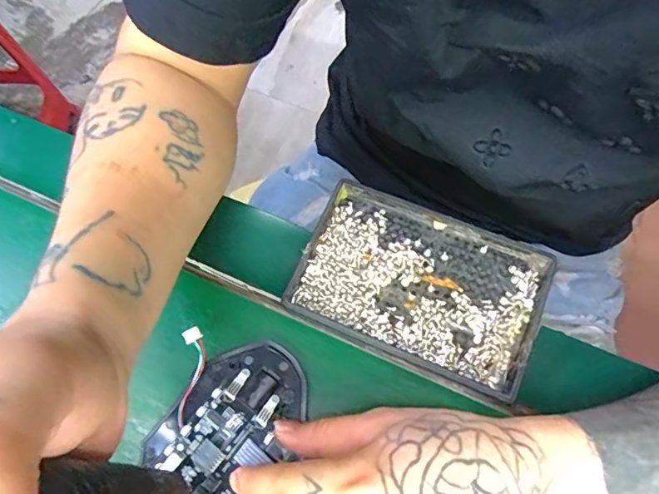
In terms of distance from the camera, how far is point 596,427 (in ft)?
0.682

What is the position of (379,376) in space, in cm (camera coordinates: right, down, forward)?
(3.0, 7.6, 28.0)

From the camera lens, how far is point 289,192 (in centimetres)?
49.1

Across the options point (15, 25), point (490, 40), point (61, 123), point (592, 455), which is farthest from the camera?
point (15, 25)

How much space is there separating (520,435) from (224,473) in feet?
0.490

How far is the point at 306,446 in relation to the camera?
0.780 feet

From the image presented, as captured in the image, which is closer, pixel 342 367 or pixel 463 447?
pixel 463 447

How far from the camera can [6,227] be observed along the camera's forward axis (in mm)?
320

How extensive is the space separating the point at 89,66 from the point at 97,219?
149.7cm

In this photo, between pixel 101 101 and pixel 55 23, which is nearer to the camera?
pixel 101 101

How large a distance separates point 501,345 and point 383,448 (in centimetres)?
10.2

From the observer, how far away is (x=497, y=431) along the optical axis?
0.684 ft

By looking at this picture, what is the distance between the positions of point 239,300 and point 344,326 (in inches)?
2.89

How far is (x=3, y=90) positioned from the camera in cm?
136.5

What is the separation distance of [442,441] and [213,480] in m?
0.124

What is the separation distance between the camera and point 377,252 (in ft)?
0.953

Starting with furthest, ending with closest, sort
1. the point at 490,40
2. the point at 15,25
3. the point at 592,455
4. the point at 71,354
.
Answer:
the point at 15,25
the point at 490,40
the point at 592,455
the point at 71,354

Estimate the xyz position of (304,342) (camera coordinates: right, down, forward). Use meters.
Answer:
(-0.015, 0.057, 0.284)

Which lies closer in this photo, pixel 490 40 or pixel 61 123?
pixel 490 40

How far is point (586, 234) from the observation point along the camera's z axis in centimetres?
41.2

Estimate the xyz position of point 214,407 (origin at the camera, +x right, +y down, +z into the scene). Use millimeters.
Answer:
(-64, 89, 264)

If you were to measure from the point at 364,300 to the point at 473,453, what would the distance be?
105 millimetres

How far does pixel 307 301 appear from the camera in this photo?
28.0cm
